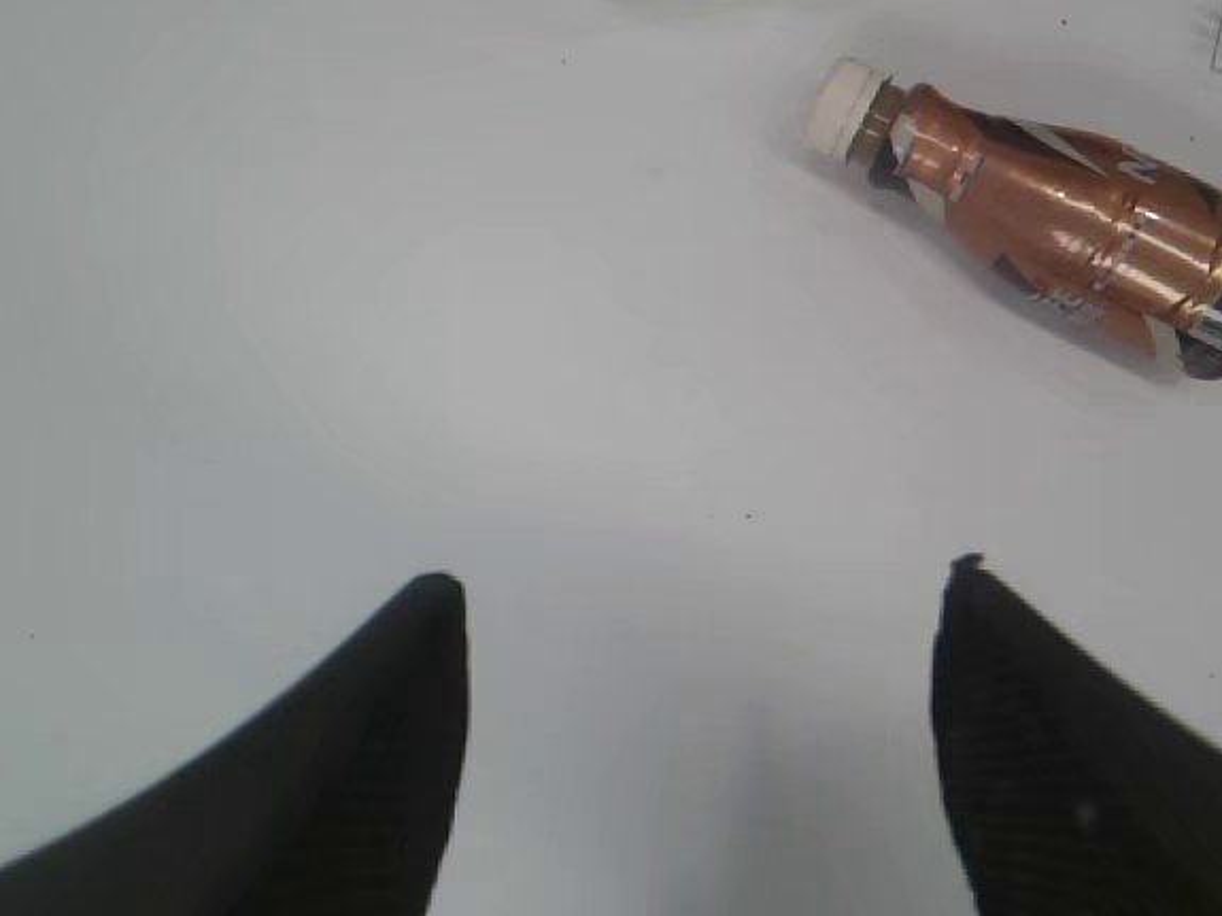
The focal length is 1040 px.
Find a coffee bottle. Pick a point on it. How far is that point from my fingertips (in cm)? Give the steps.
Where the fingertips would meet: at (700, 645), depth: about 12.0 cm
Coffee bottle: at (1084, 239), depth: about 33.2 cm
Ahead = object depth - fingertip depth = 33.2 - 12.0 = 21.2 cm
Right of the fingertips: about 12.5 cm
Down from the fingertips: about -7.3 cm
Total distance = sqrt(ahead^2 + right^2 + down^2) = sqrt(21.2^2 + 12.5^2 + (-7.3)^2) = 25.7 cm
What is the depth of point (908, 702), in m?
0.36
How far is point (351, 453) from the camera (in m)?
0.37
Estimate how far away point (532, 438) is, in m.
0.37
